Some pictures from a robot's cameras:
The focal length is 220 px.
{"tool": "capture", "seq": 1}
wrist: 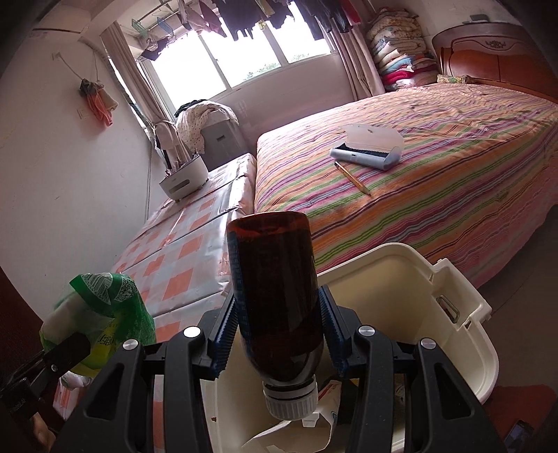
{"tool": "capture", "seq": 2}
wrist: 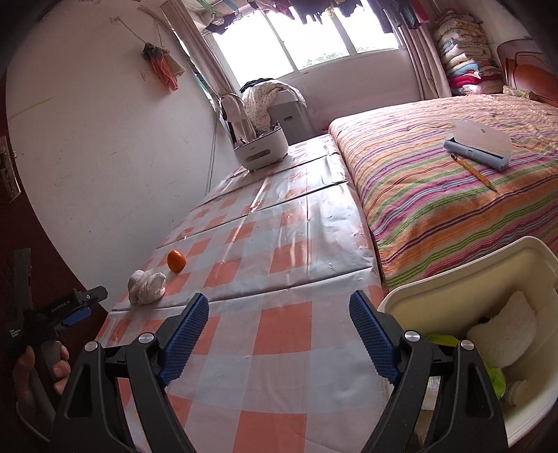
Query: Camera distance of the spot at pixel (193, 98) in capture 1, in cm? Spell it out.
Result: Two hundred fifteen centimetres
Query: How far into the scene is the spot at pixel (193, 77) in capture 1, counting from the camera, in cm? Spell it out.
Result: One hundred ninety-eight centimetres
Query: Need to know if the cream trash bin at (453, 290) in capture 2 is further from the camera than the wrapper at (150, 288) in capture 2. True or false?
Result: False
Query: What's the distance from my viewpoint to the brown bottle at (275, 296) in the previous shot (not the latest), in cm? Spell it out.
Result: Nine centimetres
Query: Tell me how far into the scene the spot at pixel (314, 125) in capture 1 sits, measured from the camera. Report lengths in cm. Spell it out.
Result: Eighty-six centimetres
